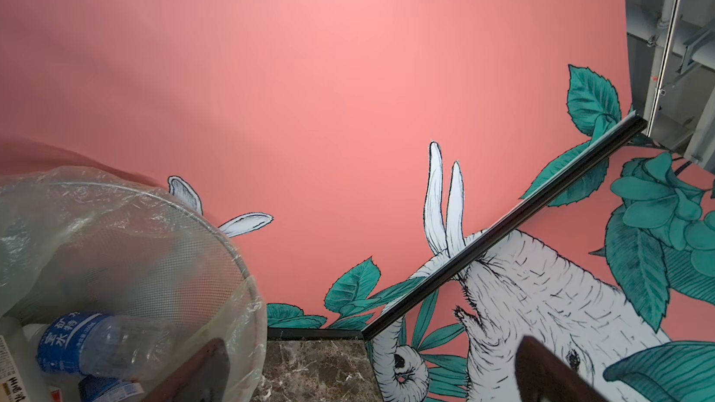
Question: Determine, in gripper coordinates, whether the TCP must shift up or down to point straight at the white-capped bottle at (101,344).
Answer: down

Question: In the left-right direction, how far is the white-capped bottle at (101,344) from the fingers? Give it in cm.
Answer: 31.0 cm left

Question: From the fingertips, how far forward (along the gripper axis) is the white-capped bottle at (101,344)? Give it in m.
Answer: 0.169 m

